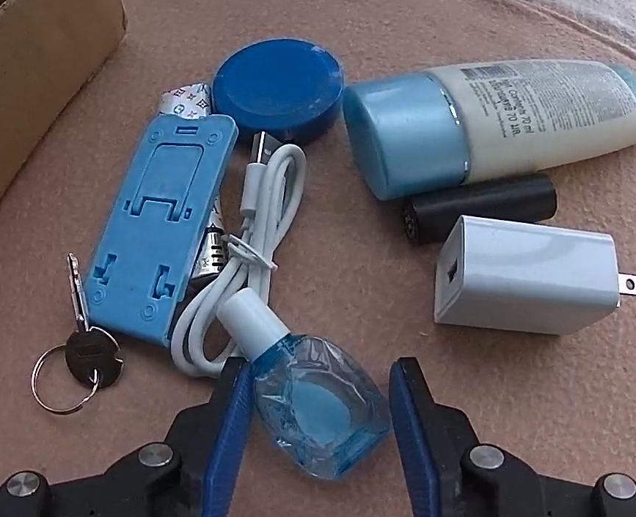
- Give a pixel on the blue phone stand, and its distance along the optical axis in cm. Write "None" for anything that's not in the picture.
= (156, 227), 13.5 cm
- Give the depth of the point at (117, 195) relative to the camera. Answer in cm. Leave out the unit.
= 14.3
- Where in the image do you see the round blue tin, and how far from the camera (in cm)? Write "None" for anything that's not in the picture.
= (277, 88), 15.6 cm
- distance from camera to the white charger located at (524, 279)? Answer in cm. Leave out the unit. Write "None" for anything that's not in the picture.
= 10.4
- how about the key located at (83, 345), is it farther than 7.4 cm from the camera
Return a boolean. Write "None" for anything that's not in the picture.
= true
